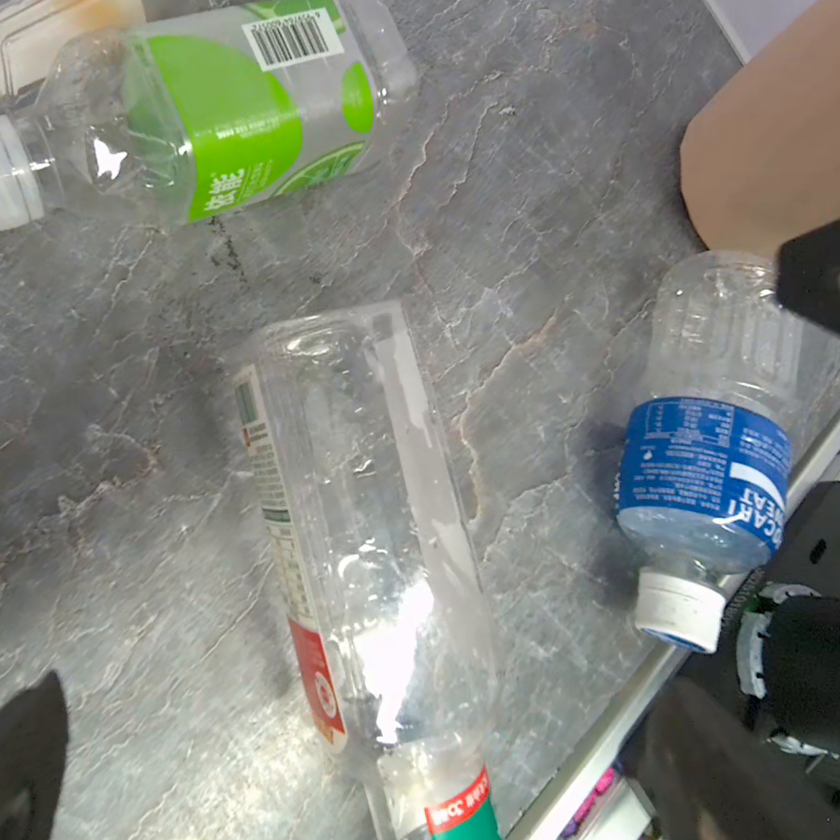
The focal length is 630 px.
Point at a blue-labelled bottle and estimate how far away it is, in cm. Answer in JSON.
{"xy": [708, 448], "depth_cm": 25.2}
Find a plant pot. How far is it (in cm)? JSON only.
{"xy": [827, 127], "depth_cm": 26.9}
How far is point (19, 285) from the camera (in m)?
0.231
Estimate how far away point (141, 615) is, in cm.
22.3
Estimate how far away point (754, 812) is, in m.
0.071
